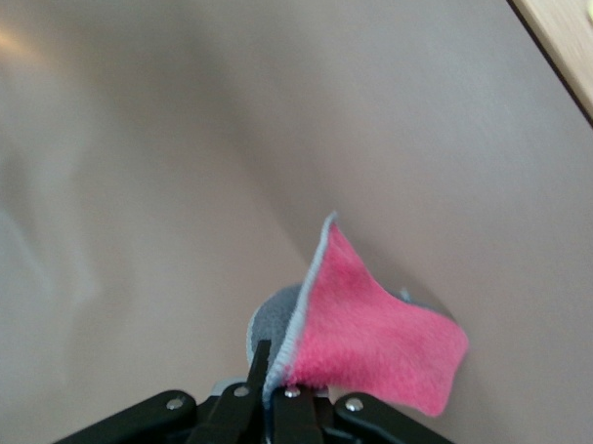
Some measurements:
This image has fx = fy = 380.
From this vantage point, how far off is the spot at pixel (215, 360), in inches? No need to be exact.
16 in
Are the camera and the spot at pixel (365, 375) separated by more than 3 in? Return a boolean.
true
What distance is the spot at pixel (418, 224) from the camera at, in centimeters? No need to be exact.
33 cm
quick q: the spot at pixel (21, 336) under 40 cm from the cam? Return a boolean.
false
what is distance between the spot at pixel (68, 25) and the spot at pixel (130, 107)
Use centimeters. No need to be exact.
19 cm
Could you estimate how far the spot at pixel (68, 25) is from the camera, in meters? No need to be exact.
0.54 m
